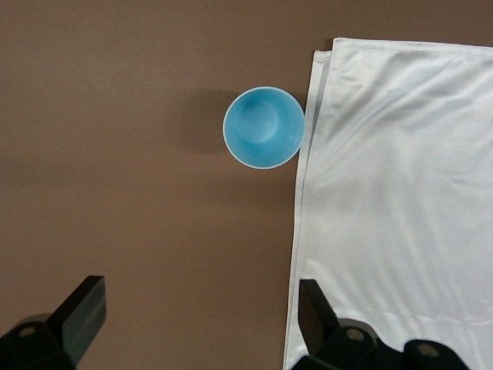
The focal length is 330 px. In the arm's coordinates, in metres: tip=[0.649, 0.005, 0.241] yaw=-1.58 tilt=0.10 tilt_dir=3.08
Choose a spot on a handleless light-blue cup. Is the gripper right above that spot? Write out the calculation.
Handleless light-blue cup: at (263, 126)
Going straight down, the gripper lands at: (215, 181)
Offset right in the picture: about 0.057 m
Offset up in the picture: about 0.067 m
Picture right, in the arm's axes = (cos(yaw), sin(yaw)) = (cos(-1.58), sin(-1.58)) = (-0.009, -1.000)
Picture up, in the arm's axes = (-sin(yaw), cos(yaw)) = (1.000, -0.009)
Move = offset right * picture right + offset up * picture up = 0.057 * (-0.009, -1.000) + 0.067 * (1.000, -0.009) = (0.066, -0.058) m
Target = tip + move = (0.649, 0.005) + (0.066, -0.058) = (0.715, -0.053) m
Distance to move = sqrt(0.066^2 + (-0.058)^2) = 0.088 m
Lined up (within 0.02 m)? 0.088 >= 0.02, so no
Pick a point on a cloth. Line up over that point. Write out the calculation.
Cloth: at (393, 216)
Going straight down, the gripper lands at: (215, 181)
Offset right in the picture: about 0.222 m
Offset up in the picture: about -0.049 m
Picture right, in the arm's axes = (cos(yaw), sin(yaw)) = (cos(-1.58), sin(-1.58)) = (-0.009, -1.000)
Picture up, in the arm's axes = (-sin(yaw), cos(yaw)) = (1.000, -0.009)
Move = offset right * picture right + offset up * picture up = 0.222 * (-0.009, -1.000) + (-0.049) * (1.000, -0.009) = (-0.051, -0.222) m
Target = tip + move = (0.649, 0.005) + (-0.051, -0.222) = (0.598, -0.217) m
Distance to move = sqrt((-0.051)^2 + (-0.222)^2) = 0.228 m
Lined up before moving (within 0.02 m)? 0.228 >= 0.02, so no
